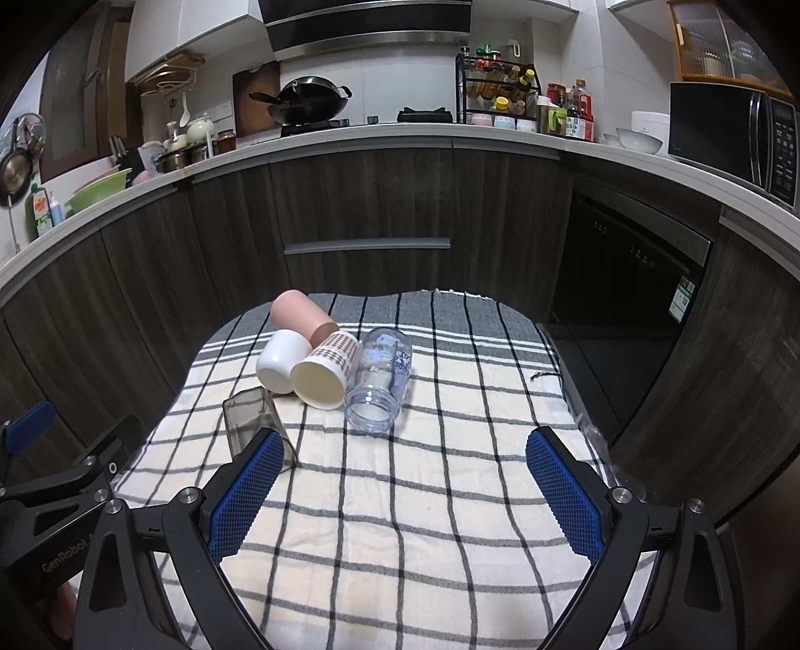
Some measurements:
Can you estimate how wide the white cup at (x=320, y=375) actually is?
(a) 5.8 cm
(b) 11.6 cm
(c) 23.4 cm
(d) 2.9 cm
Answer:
a
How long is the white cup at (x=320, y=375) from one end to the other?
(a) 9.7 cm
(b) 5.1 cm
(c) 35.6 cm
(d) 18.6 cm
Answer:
a
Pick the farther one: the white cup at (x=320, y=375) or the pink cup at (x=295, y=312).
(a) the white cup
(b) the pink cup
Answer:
b
